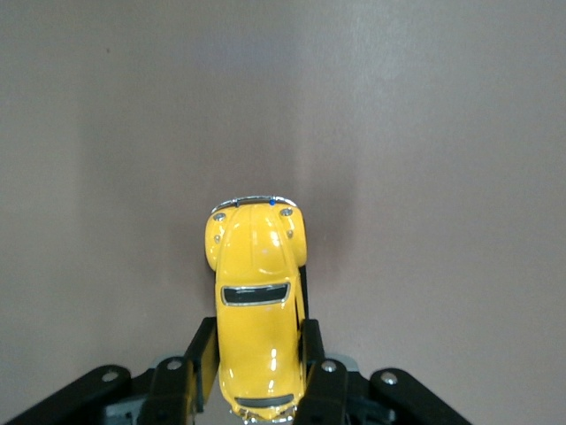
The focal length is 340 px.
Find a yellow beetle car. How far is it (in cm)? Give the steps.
Location: (256, 292)
Opposite edges: (216, 310), (307, 308)
Size in the image = sqrt((307 - 216)^2 + (310 - 308)^2) = 91 px
True size: about 4.0 cm
Depth = focal length * true size / size in the image = 340 * 4.0 / 91 = 14.9 cm
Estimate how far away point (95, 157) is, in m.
0.177
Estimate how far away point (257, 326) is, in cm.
14.1
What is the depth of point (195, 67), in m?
0.173
